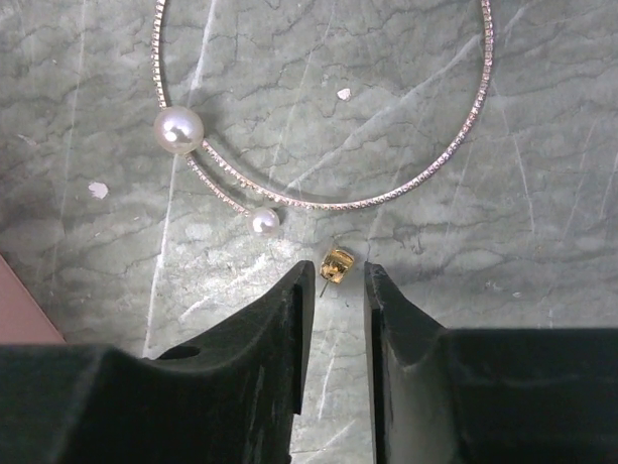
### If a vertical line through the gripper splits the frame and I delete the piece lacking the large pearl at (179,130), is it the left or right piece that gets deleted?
right

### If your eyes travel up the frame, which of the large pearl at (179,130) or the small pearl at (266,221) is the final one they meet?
the large pearl

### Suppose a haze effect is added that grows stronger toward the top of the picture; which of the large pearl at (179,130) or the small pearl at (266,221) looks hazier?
the large pearl

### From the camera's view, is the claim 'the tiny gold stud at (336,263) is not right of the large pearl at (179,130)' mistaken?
yes

